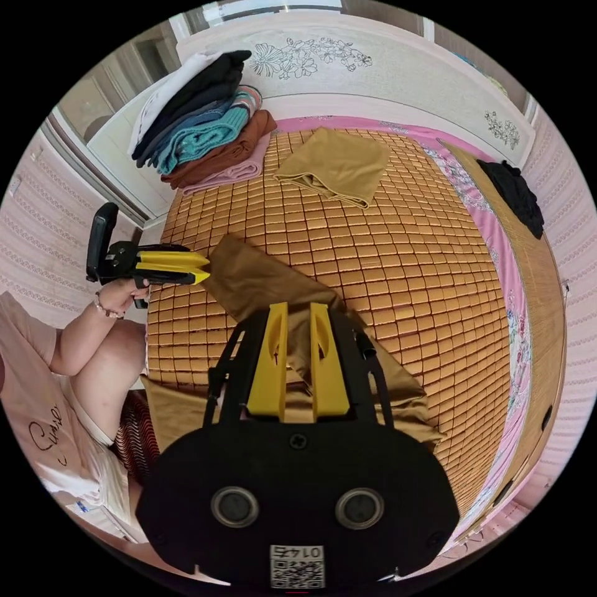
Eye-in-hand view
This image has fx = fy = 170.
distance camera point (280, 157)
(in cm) It's 39.7 centimeters away.
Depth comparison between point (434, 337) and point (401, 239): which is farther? That's point (401, 239).
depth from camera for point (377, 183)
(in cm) Its depth is about 33.9 centimeters.
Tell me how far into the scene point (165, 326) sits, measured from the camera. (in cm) Looks like 30.6 centimeters.
